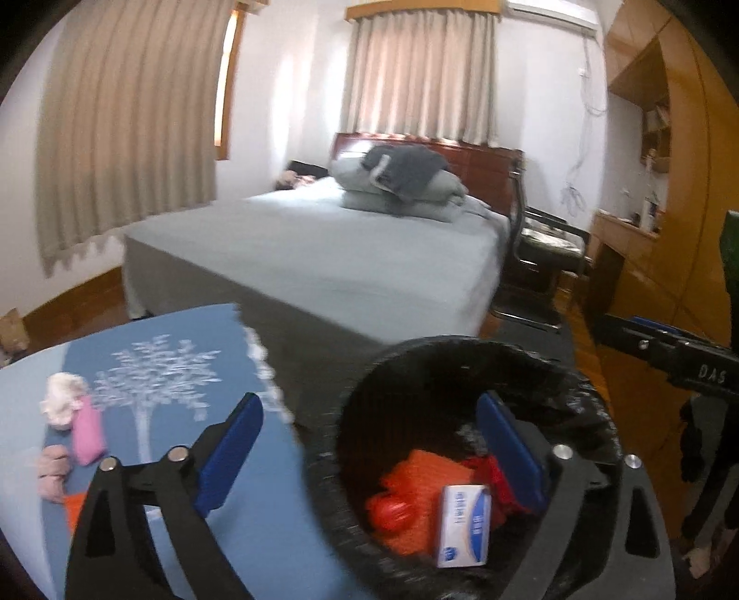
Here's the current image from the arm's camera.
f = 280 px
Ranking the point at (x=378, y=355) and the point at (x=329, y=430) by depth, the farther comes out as the point at (x=378, y=355).
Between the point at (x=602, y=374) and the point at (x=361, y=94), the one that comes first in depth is the point at (x=602, y=374).
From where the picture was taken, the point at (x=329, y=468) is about 191 millimetres away.
